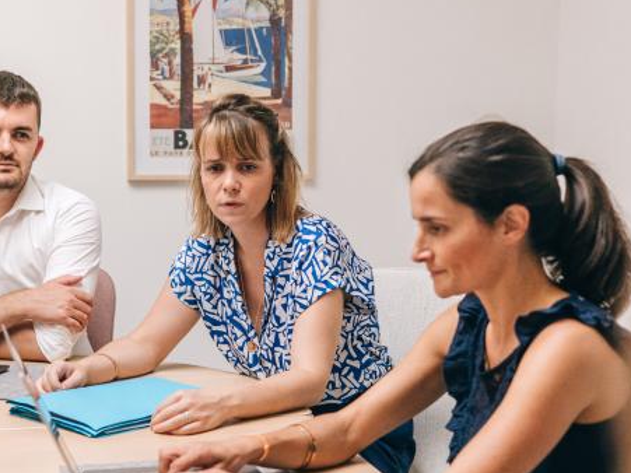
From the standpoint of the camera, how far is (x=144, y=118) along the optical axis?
3285mm

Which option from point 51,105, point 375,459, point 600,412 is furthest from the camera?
point 51,105

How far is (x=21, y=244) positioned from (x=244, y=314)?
77 centimetres

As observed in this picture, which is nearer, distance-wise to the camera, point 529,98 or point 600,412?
point 600,412

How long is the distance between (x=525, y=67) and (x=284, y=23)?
88 centimetres

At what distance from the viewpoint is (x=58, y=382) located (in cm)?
197

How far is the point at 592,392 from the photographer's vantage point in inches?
52.3

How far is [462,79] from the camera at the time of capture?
3.57 meters

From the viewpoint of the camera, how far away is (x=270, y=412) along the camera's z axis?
183 cm

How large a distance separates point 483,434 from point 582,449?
0.55 ft

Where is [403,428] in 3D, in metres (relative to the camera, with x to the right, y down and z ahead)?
(0.19, 0.41, 2.19)

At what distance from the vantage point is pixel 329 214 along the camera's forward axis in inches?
137

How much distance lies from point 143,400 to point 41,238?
93 cm

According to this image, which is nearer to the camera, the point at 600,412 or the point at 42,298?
the point at 600,412

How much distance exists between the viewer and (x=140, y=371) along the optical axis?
2.16m

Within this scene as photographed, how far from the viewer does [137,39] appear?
3258 mm

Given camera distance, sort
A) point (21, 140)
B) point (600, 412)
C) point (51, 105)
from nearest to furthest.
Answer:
point (600, 412), point (21, 140), point (51, 105)

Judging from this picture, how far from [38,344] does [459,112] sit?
181 cm

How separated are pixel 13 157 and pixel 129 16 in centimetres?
81

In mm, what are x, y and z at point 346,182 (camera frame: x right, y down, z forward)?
(104, -183, 3484)

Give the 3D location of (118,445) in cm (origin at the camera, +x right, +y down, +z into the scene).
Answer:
(-32, 34, 165)

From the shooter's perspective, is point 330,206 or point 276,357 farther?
point 330,206

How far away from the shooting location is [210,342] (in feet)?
11.2
